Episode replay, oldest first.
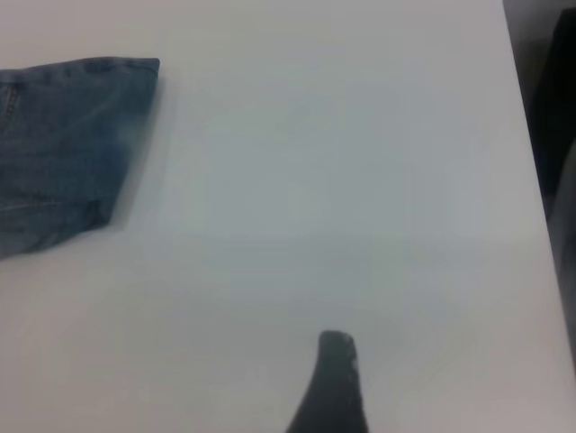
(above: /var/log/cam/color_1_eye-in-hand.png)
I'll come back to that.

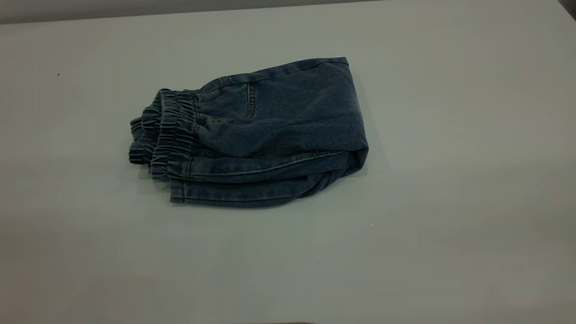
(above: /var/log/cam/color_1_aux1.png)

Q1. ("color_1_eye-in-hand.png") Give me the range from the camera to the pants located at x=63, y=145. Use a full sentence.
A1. From the lens, the pants located at x=63, y=145 is about 51.7 centimetres away.

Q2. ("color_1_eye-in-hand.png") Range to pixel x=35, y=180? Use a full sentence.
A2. From where the picture was taken, pixel x=35, y=180 is about 49.2 centimetres away.

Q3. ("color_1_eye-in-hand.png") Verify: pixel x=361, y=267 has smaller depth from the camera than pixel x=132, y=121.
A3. Yes

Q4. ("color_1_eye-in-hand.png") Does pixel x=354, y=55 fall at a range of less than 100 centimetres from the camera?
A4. Yes

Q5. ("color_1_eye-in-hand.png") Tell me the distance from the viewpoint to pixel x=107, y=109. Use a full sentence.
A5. Seen from the camera, pixel x=107, y=109 lies at a depth of 53.7 centimetres.

